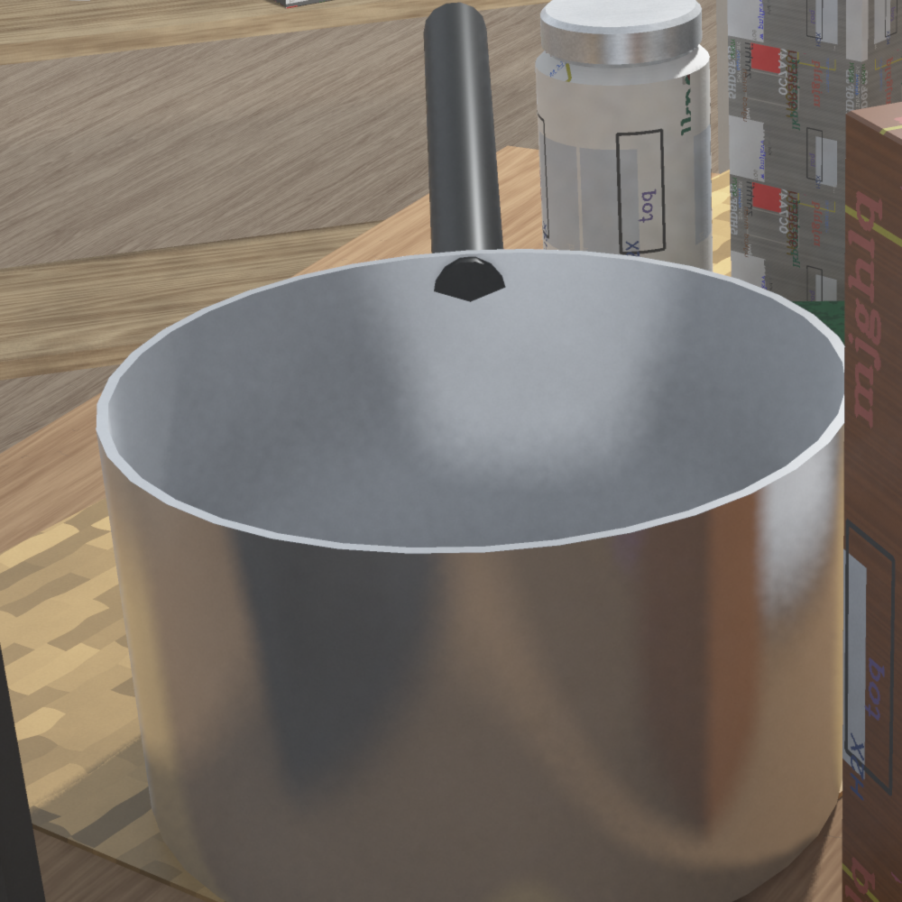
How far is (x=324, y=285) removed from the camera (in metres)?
0.815

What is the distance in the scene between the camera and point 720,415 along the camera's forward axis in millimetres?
809

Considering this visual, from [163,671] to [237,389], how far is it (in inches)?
4.84

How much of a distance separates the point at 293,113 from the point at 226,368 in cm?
263.9

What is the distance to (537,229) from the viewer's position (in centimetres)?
117.7

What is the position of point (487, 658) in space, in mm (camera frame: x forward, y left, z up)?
(655, -9, -49)

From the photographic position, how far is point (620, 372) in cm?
82.6

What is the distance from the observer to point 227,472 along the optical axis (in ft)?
2.662

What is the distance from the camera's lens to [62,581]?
89.7 cm

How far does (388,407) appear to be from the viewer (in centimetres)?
83.7

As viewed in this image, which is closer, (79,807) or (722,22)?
(79,807)

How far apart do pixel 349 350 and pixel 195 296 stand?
1.344 meters

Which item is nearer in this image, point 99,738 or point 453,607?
point 453,607

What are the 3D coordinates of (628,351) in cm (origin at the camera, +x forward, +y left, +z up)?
(82.2, -5.2, 2.9)

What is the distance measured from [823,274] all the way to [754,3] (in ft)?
0.333

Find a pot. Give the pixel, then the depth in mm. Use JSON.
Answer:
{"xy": [490, 660], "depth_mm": 656}

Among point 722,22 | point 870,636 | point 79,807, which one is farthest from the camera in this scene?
point 722,22

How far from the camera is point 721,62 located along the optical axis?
1490 millimetres
